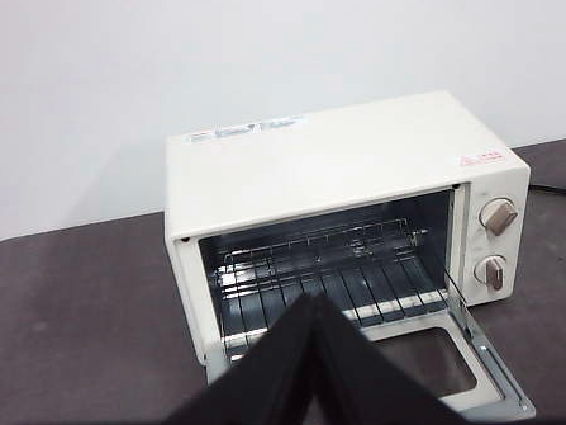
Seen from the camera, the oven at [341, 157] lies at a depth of 0.61 meters.
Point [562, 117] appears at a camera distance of 0.97 meters.
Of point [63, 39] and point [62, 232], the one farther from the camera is point [62, 232].
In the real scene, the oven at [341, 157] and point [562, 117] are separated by 0.57 meters, point to point.
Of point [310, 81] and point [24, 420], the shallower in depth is point [24, 420].
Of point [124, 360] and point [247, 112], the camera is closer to point [124, 360].
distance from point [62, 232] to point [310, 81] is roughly 0.45 meters
